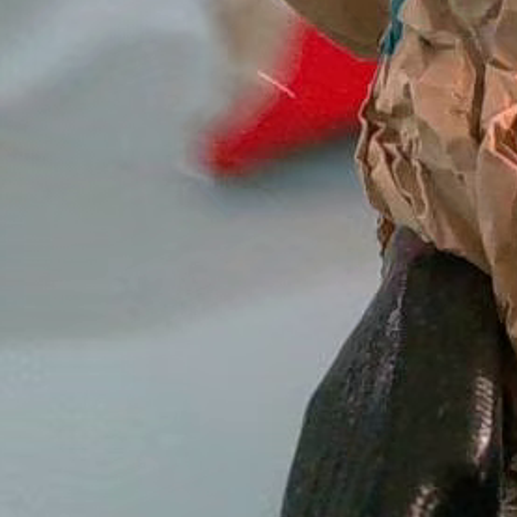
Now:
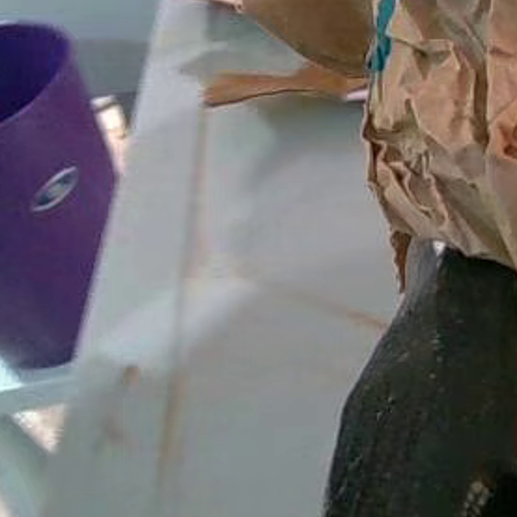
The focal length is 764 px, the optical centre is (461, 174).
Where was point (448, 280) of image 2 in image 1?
on the gripper
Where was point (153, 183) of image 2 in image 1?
out of view
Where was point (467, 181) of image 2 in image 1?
moved
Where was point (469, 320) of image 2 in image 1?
on the gripper
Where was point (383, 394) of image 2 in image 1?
on the gripper
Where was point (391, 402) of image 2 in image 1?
on the gripper
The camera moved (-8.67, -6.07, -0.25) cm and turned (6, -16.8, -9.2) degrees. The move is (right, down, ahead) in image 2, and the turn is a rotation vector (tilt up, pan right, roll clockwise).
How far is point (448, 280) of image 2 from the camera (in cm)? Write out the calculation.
Match in image 1: it moves with the camera, so can't triangulate
Estimated depth ≈ 6.9 cm
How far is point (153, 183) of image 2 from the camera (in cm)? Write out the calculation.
Match in image 1: out of view, so can't triangulate
Estimated depth ≈ 30.8 cm
